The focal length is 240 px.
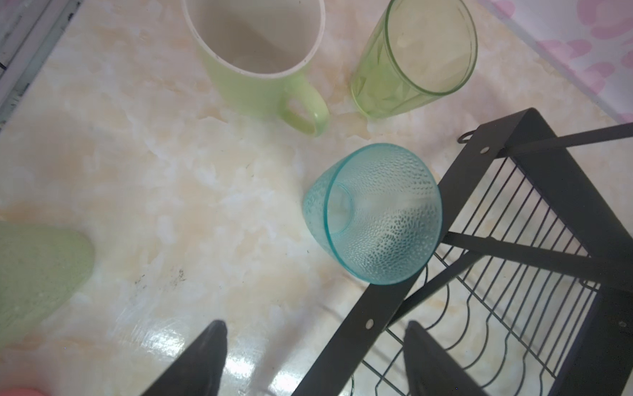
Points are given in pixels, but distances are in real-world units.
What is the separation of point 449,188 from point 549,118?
23.7 cm

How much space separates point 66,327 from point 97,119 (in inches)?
6.52

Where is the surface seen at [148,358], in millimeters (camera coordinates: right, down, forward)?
(-149, 133, 210)

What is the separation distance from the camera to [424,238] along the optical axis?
161mm

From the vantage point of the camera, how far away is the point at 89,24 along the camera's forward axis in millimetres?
204

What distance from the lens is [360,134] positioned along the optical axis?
26.8 centimetres

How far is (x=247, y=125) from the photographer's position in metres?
0.236

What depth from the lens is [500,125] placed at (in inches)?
9.87

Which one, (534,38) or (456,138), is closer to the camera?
(456,138)

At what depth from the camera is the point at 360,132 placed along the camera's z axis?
0.268m

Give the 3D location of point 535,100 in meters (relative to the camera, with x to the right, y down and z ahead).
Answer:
(0.302, -0.126, 0.335)

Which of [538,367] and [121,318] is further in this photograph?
[538,367]

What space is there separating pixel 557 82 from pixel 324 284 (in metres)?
0.422

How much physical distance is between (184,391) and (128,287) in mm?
193

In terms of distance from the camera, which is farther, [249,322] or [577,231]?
[577,231]

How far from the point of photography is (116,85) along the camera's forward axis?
0.208 metres

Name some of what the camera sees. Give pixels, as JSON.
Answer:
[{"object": "green cup", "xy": [413, 54]}, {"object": "pale-green mug", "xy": [261, 57]}, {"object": "blue cup", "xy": [375, 213]}]

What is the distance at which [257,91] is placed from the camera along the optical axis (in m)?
0.156
